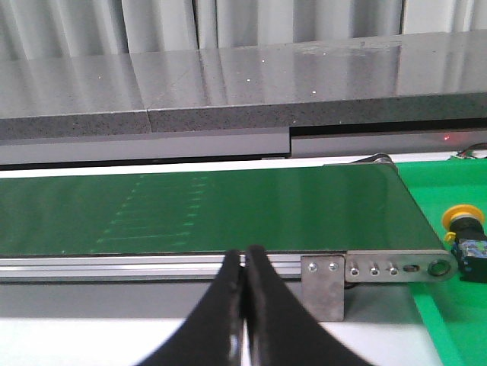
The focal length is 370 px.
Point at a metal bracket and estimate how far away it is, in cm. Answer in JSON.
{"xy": [323, 286], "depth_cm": 30.3}
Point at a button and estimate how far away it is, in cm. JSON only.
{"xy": [464, 229], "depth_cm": 36.5}
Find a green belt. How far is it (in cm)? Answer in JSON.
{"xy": [229, 207], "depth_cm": 36.5}
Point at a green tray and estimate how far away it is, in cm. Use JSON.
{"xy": [456, 313], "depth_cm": 31.4}
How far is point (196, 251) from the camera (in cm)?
30.8
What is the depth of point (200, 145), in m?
0.62
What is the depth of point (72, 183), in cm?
43.3
